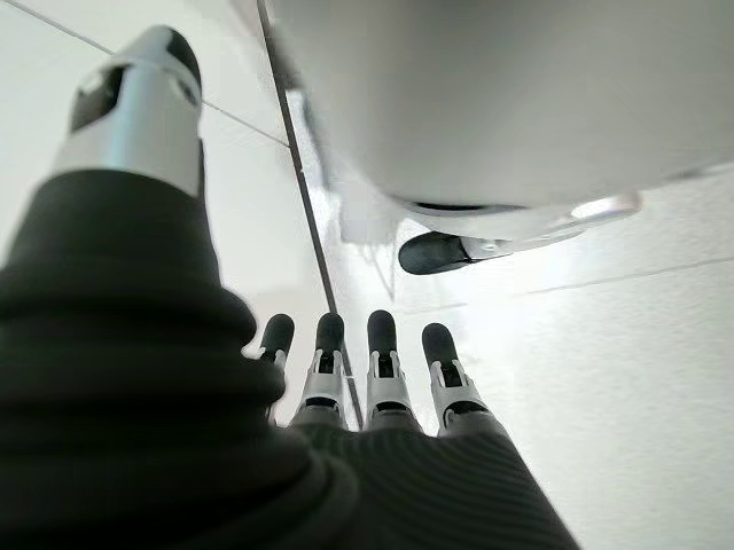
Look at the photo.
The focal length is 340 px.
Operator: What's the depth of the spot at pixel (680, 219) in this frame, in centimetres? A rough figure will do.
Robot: 45
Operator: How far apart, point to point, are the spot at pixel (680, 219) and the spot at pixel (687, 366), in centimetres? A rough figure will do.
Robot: 20
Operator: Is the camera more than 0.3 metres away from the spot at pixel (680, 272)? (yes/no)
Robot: Yes
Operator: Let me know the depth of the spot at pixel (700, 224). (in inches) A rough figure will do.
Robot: 18
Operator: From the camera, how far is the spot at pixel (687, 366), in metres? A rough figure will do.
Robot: 0.47
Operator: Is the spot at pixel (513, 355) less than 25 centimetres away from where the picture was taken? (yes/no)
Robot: No
